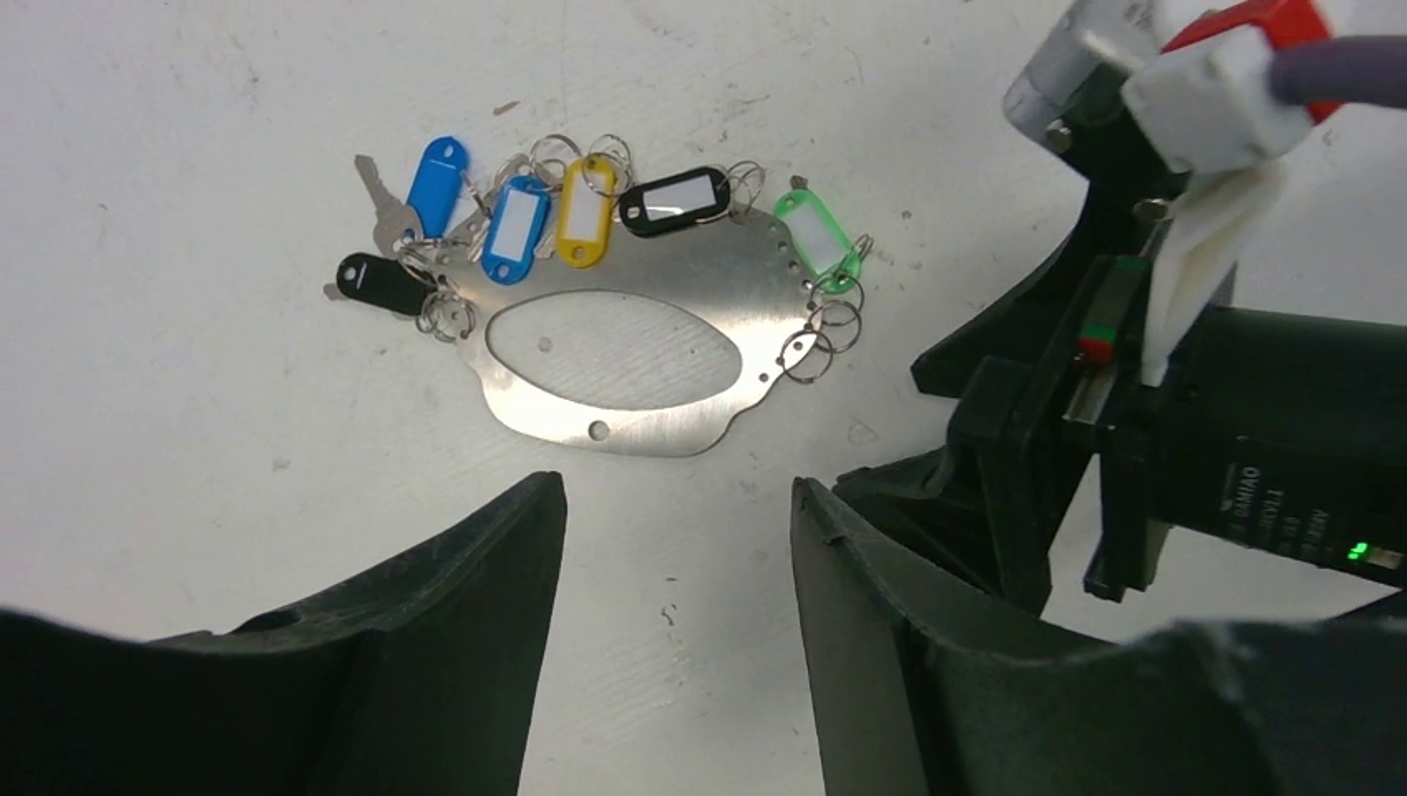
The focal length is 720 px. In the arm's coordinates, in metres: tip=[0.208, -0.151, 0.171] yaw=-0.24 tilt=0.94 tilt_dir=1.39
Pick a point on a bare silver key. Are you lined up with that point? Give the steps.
Bare silver key: at (385, 208)
Going straight down, the gripper lands at: (721, 466)
Gap right in the picture ≈ -0.155 m
Gap up in the picture ≈ 0.116 m
Picture right, in the arm's axes = (cos(yaw), sin(yaw)) = (cos(-0.24), sin(-0.24)) = (0.971, -0.238)
Picture up, in the arm's axes = (-sin(yaw), cos(yaw)) = (0.238, 0.971)
Move = gap right * picture right + gap up * picture up = -0.155 * (0.971, -0.238) + 0.116 * (0.238, 0.971) = (-0.123, 0.150) m
Goal = tip + move = (0.208, -0.151) + (-0.123, 0.150) = (0.085, -0.001) m
Length of the move = sqrt((-0.123)^2 + 0.150^2) = 0.194 m
Lined up (within 0.02 m)? 0.194 >= 0.02, so no
